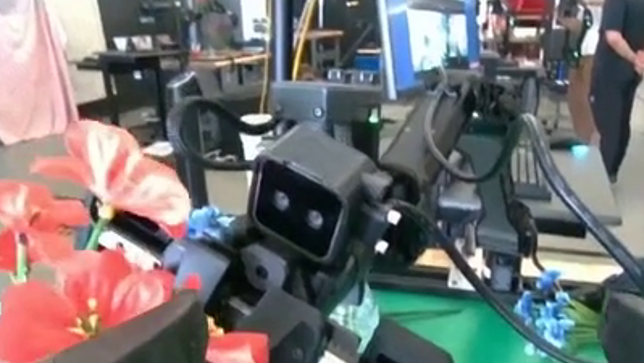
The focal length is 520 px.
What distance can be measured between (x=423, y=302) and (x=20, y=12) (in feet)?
19.24

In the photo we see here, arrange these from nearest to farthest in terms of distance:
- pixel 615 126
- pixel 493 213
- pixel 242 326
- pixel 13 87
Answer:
pixel 242 326, pixel 493 213, pixel 615 126, pixel 13 87

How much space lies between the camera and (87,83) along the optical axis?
565.8 cm

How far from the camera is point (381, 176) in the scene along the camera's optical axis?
9.12 inches

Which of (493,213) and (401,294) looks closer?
(493,213)

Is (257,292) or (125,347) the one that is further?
(257,292)

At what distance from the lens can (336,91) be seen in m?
0.28

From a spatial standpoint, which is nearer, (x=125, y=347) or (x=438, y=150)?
(x=125, y=347)

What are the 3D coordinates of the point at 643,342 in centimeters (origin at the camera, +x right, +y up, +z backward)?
(5.7, -2.8, -8.6)

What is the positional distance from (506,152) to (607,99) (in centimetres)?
343.0

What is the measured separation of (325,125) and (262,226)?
6.9 centimetres

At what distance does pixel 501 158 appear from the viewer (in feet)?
1.85

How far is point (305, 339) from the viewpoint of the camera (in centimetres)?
20.7

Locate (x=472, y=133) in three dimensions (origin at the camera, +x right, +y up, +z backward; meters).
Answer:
(0.165, 0.053, -0.568)

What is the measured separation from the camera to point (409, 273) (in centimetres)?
85.4

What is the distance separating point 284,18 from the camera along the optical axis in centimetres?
119.1

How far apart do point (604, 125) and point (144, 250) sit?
387.6cm

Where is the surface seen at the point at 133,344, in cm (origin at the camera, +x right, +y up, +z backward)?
(-2.9, -2.5, -8.0)

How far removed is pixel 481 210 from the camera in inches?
28.42

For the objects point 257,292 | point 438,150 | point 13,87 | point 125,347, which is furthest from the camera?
point 13,87

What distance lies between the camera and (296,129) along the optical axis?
0.797 ft

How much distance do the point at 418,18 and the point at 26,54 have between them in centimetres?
541.2

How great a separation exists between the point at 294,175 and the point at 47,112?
20.047ft
